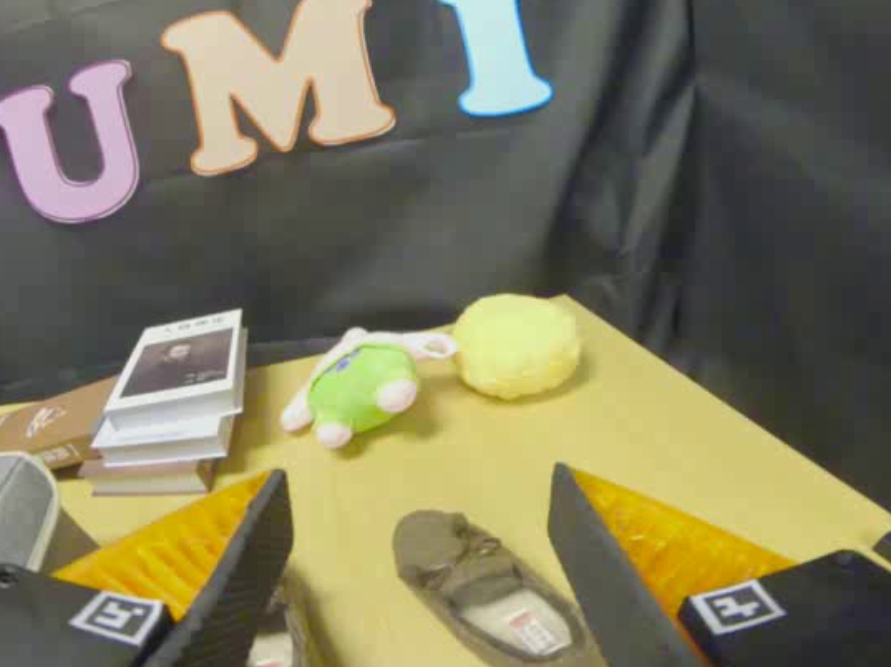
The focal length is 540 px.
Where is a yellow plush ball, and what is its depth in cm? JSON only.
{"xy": [516, 334], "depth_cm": 65.6}
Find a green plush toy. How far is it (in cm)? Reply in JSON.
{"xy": [354, 397], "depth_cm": 60.8}
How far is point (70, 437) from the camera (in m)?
0.555
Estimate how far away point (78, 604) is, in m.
0.058
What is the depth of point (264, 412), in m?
0.742
